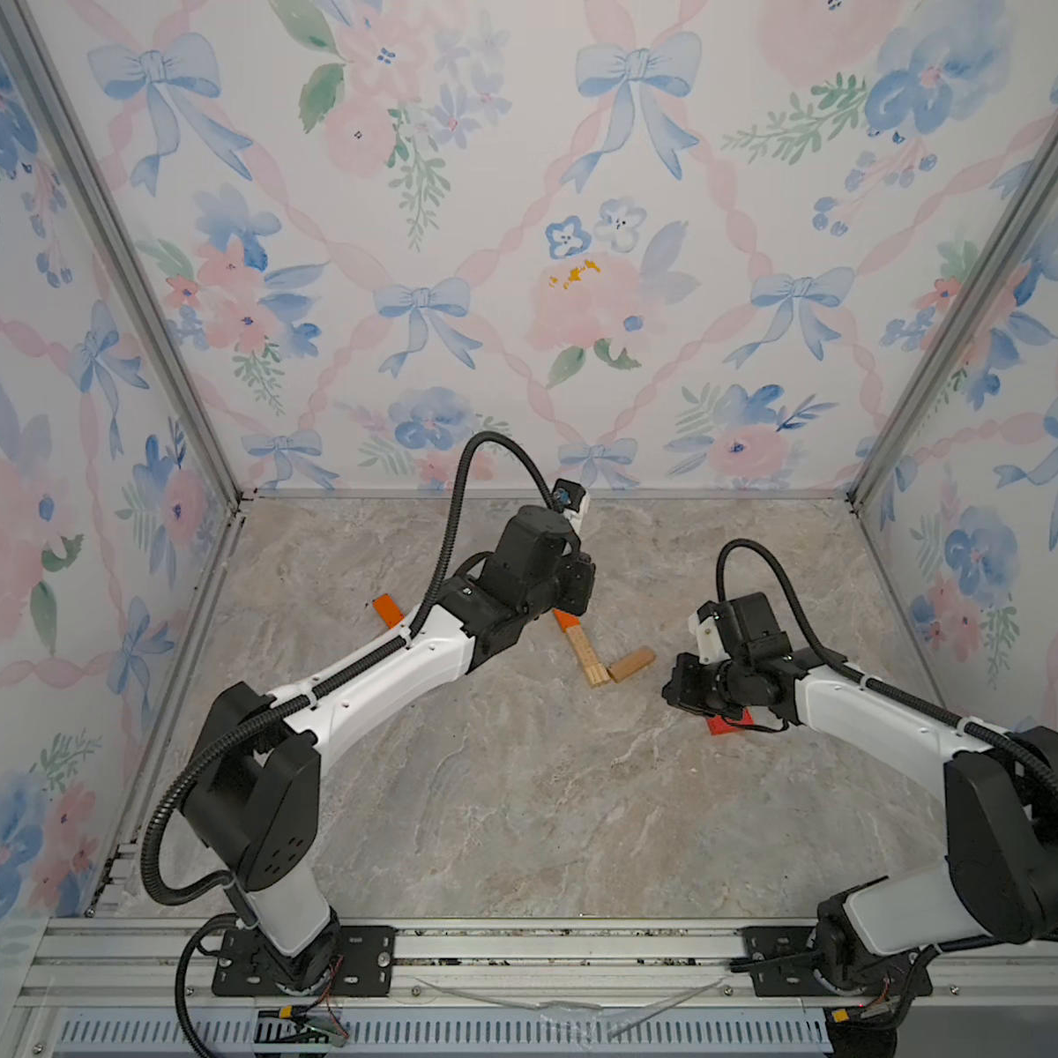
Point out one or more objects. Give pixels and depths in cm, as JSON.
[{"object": "tilted natural wood block", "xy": [632, 663], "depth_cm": 100.4}, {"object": "long natural wood block", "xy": [590, 660], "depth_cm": 100.3}, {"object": "aluminium base rail", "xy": [643, 989], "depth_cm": 74.5}]
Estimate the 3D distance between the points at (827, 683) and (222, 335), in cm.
96.1
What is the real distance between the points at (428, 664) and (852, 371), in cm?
90.2
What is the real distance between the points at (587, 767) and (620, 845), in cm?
10.9
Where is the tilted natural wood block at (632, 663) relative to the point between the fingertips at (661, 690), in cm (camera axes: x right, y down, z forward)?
-2.5, -2.6, 8.3
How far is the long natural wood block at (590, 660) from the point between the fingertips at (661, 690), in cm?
12.5
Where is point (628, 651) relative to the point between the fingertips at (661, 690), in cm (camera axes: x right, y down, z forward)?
-2.9, -4.1, 10.0
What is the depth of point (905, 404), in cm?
109.2
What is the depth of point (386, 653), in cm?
53.1
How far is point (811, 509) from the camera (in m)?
1.22
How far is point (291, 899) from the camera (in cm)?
57.7
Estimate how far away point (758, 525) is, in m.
1.19
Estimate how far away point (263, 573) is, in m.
1.12
